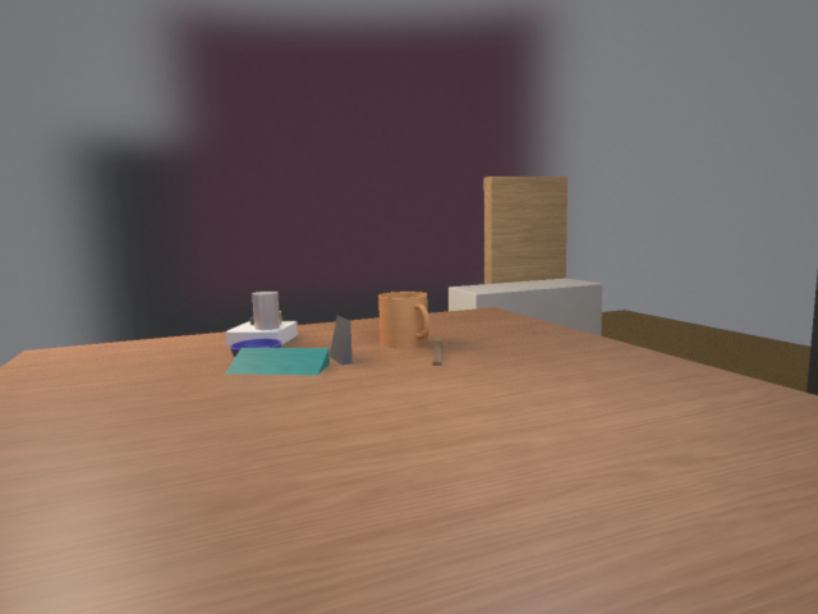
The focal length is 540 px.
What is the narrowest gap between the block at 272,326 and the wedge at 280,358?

120 mm.

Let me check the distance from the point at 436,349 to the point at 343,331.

166 mm.

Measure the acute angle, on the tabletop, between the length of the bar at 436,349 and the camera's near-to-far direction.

4°.

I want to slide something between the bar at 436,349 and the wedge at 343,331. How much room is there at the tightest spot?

132 mm.

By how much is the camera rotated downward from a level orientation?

9°.

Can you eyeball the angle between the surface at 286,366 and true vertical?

67°.

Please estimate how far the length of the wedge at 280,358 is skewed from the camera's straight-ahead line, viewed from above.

81°.

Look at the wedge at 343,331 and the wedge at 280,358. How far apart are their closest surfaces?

15 mm.

